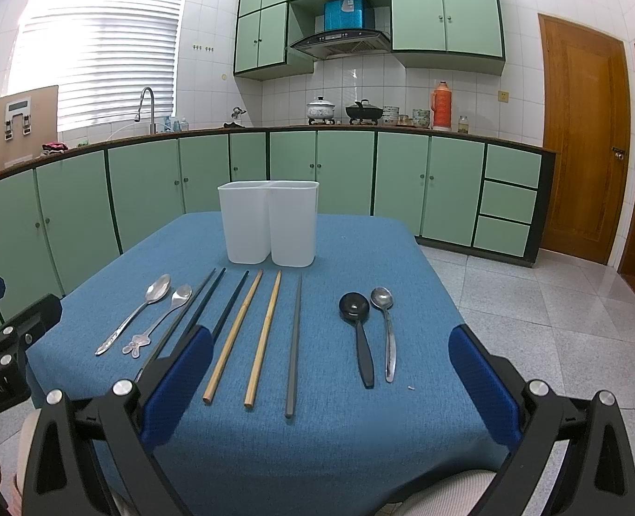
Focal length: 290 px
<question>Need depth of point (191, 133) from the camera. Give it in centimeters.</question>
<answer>Approximately 155.3 cm</answer>
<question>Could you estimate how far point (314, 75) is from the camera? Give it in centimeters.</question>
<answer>Approximately 230.2 cm</answer>
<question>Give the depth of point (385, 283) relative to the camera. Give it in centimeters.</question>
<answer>Approximately 39.0 cm</answer>
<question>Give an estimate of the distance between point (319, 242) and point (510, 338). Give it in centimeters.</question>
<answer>Approximately 96.8 cm</answer>
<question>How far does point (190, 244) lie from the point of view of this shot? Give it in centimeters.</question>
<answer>Approximately 51.5 cm</answer>
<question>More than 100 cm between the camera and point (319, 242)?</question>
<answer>No</answer>
